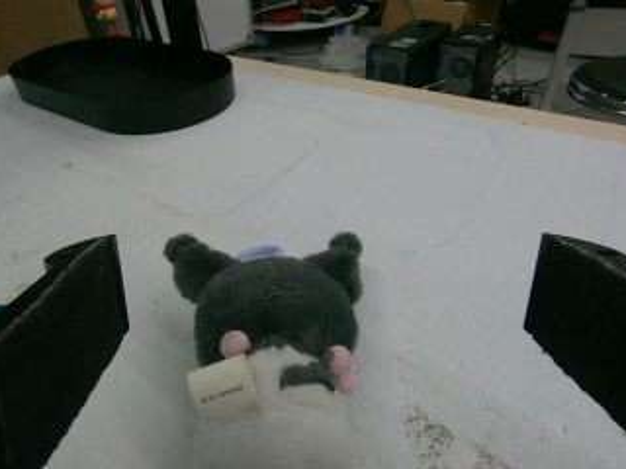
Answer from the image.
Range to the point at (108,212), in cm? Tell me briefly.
From the viewpoint of this photo, the point at (108,212) is 28.0 cm away.
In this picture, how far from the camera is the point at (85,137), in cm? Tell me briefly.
The z-distance from the camera to the point at (85,137) is 37.3 cm.
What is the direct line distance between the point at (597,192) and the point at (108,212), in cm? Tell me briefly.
The straight-line distance between the point at (597,192) and the point at (108,212) is 32.1 cm.
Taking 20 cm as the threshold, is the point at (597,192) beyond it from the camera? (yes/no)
yes
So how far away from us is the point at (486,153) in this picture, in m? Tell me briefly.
In camera coordinates, the point at (486,153) has a depth of 0.327 m.
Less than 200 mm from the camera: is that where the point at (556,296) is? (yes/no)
yes
